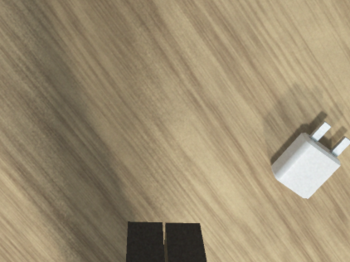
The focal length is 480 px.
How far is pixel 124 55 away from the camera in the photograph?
1.250ft

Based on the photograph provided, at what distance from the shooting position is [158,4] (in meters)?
0.366

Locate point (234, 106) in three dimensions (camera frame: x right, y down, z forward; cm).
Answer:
(4.9, -2.0, 39.9)

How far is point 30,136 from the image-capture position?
0.406 metres

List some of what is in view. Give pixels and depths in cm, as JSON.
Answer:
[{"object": "plug", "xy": [309, 162], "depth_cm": 39.4}]

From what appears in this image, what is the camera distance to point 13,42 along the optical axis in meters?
0.375

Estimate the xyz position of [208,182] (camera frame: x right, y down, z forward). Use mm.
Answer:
(29, 44, 425)

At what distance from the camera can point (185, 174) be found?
0.422 meters

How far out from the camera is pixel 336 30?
37.7 centimetres

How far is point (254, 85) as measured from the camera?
1.288ft

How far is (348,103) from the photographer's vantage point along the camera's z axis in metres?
0.400
